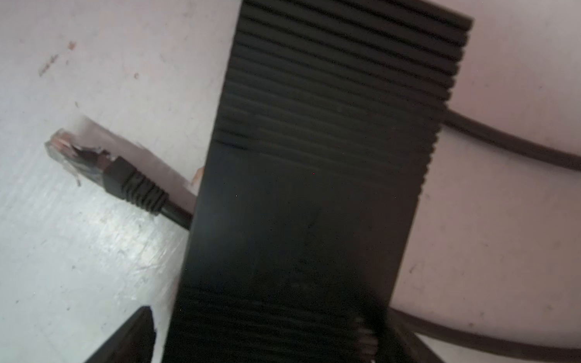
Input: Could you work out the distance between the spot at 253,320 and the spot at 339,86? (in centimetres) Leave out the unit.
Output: 6.8
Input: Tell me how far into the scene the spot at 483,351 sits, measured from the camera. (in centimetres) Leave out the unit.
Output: 12.9
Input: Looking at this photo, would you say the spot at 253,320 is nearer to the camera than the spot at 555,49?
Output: Yep
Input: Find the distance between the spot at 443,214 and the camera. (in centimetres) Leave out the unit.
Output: 12.3
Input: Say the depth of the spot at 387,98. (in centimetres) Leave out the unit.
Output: 7.8
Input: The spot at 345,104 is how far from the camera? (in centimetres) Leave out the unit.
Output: 7.6
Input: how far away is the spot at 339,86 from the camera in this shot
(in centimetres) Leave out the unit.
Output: 7.5
